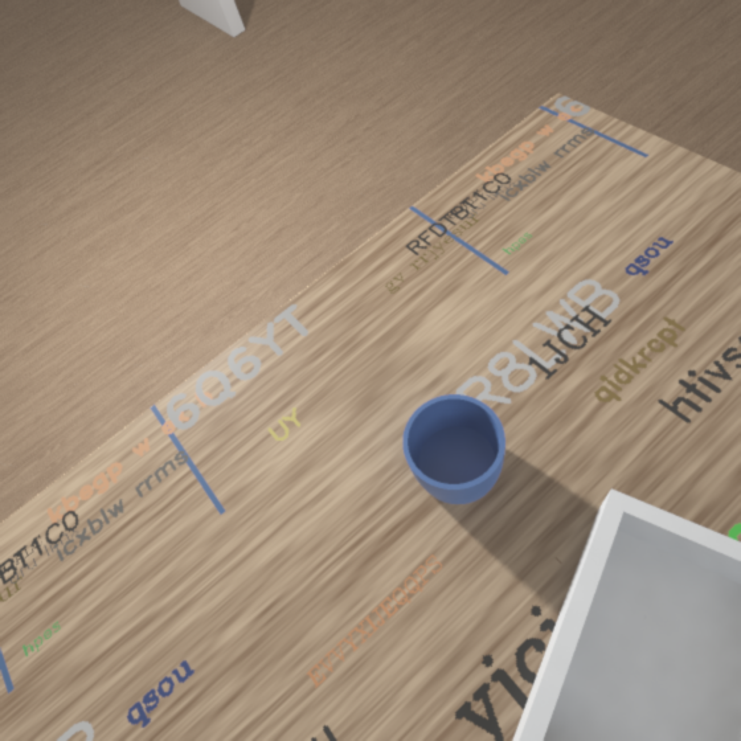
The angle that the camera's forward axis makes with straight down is 32°.
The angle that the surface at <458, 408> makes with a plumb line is 2°.
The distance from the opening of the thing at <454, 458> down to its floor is 3 centimetres.
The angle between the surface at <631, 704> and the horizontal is 0°.
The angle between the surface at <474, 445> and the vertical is 90°.
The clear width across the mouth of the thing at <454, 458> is 5 centimetres.
